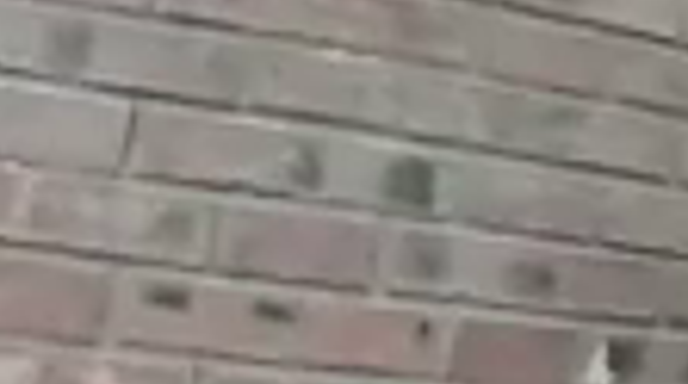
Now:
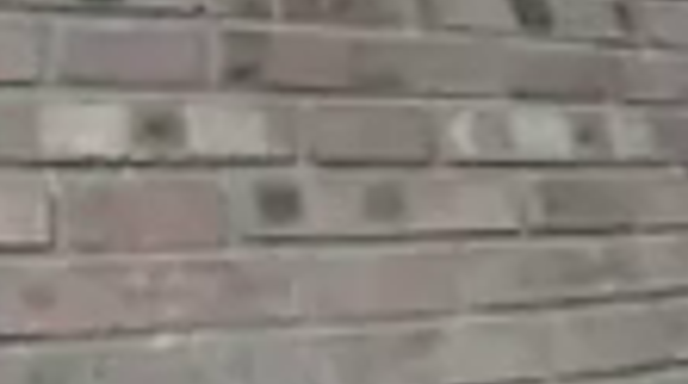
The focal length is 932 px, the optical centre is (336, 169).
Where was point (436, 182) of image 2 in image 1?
out of view
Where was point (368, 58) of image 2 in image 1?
out of view
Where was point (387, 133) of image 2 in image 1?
out of view
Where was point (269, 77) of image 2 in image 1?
out of view
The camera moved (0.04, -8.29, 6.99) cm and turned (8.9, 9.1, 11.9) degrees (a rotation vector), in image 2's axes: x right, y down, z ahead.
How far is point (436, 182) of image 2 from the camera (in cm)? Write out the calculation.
Same point in image 1: out of view, so can't triangulate
Depth by eye ≈ 74.0 cm
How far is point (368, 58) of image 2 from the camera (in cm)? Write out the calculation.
Same point in image 1: out of view, so can't triangulate
Depth by eye ≈ 75.5 cm
